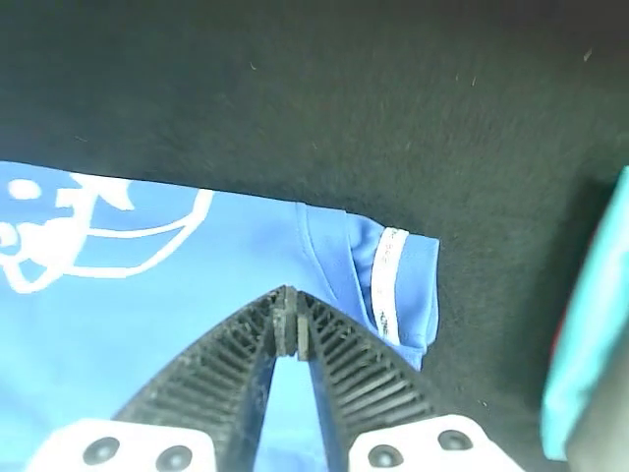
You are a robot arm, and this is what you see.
As seen in the photo, which lies farther from the camera: the point at x=17, y=39 or the point at x=207, y=426?
1. the point at x=207, y=426
2. the point at x=17, y=39
Answer: 2
How far into the scene is the point at x=115, y=211, counting from the camera?
1. 35.0 centimetres
2. 10.1 centimetres
3. 23.2 centimetres
4. 15.3 centimetres
Answer: 3
Depth estimate for the point at x=206, y=190, please.
1. 42.3 centimetres
2. 75.2 centimetres
3. 23.8 centimetres
4. 13.4 centimetres
Answer: 3
what is distance of the point at x=378, y=110 to the camera
1. 179.3 centimetres
2. 23.7 centimetres
3. 91.4 centimetres
4. 46.6 centimetres
Answer: 2
depth from camera for the point at x=461, y=365
1. 24.4 centimetres
2. 7.8 centimetres
3. 13.8 centimetres
Answer: 1
Camera-to-point at x=18, y=198 range?
1. 50.3 centimetres
2. 110.3 centimetres
3. 241.8 centimetres
4. 22.9 centimetres
Answer: 4
What's the as-the-crow-flies distance from the point at x=206, y=190 to the point at x=461, y=365?
1. 11.4 centimetres
2. 16.7 centimetres
Answer: 2
